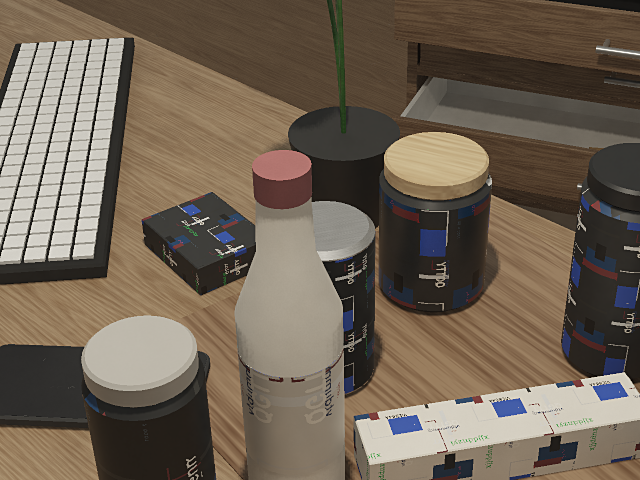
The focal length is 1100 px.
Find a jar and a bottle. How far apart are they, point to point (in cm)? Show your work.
Jar: at (434, 221), depth ≈ 77.2 cm
Bottle: at (290, 334), depth ≈ 58.2 cm
Offset across the image ≈ 11.5 cm
Depth offset = 77.2 − 58.2 = 19.0 cm
Distance = √(offset across the image² + depth offset²) = √(11.5² + 19.0²) = 22.2 cm
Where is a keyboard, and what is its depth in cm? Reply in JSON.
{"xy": [61, 157], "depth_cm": 99.7}
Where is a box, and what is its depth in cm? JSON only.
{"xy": [202, 242], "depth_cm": 86.3}
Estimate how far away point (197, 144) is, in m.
1.05
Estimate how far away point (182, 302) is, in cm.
84.4
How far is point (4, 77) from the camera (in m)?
1.15
